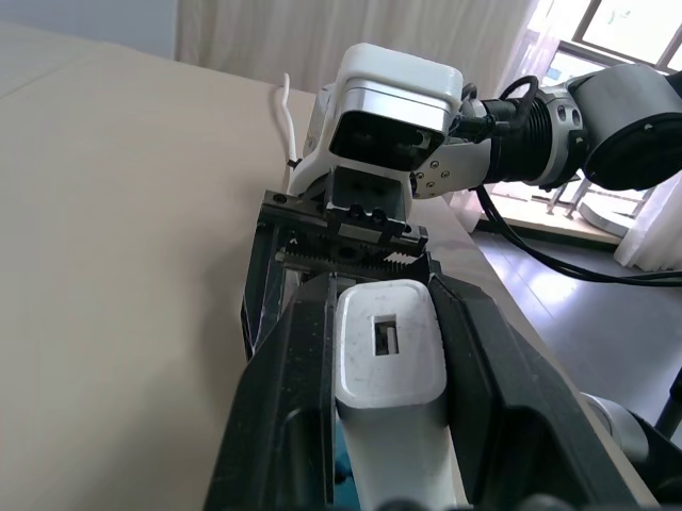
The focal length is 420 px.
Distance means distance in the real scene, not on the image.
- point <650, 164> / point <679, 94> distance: 4.2 centimetres
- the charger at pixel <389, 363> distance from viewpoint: 7.9 centimetres
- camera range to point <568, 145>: 26.5 centimetres
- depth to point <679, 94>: 24.5 centimetres
